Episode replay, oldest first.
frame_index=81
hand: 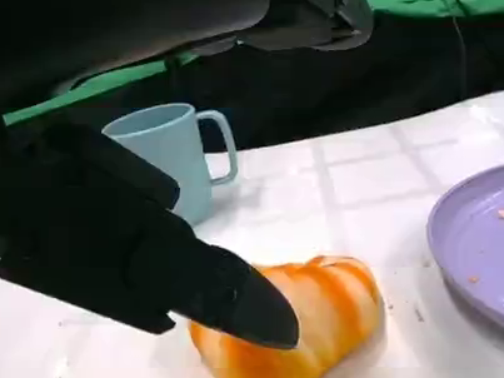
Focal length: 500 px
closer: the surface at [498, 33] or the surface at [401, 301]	surface at [401, 301]
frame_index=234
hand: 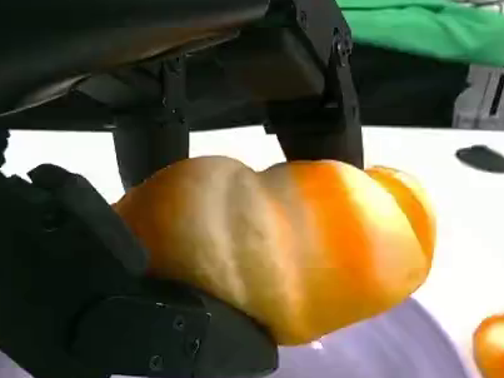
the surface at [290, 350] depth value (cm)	24.7
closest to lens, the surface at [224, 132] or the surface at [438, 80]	surface at [224, 132]
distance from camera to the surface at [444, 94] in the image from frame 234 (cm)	70.5
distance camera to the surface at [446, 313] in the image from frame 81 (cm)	27.7
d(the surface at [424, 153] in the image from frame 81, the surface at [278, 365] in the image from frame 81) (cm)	29.9
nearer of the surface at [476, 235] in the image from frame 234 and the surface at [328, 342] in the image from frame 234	surface at [328, 342] in the image from frame 234
